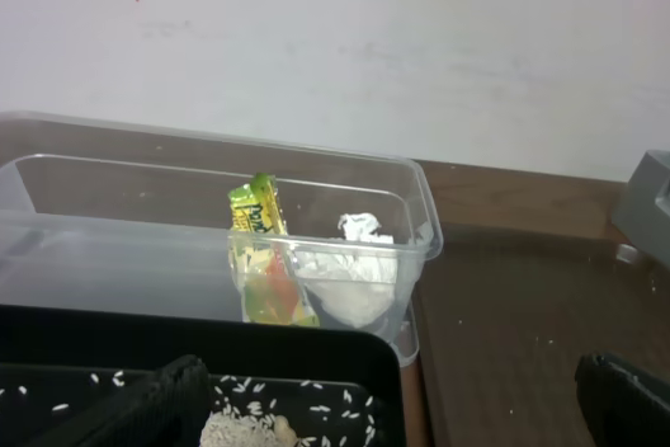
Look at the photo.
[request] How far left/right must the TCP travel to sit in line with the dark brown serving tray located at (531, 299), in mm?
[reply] 130 mm to the right
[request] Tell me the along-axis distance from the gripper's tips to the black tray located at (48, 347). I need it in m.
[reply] 0.118 m
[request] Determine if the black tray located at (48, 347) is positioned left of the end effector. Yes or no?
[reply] yes
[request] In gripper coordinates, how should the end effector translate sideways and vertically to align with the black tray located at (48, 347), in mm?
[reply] 206 mm to the left, 100 mm down
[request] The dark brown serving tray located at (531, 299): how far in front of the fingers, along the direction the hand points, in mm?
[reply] 246 mm
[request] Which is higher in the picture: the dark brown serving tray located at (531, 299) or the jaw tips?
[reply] the dark brown serving tray located at (531, 299)
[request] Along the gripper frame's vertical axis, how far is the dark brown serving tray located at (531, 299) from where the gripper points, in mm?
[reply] 155 mm down
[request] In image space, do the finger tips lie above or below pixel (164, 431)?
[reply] above
